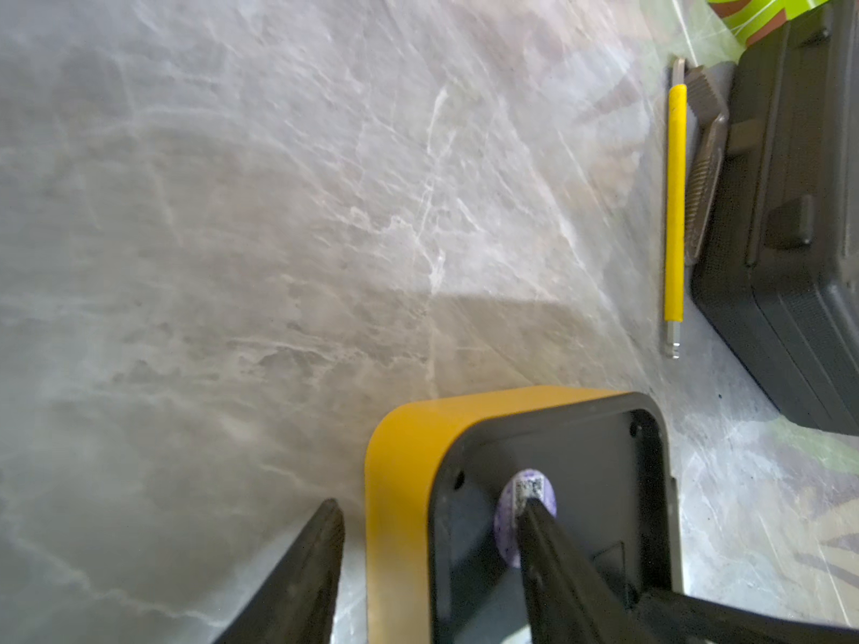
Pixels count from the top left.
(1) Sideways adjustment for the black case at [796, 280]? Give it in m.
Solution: 0.188 metres right
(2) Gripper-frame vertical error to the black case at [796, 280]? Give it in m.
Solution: 0.021 metres up
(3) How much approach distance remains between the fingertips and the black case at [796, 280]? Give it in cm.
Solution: 11.0 centimetres
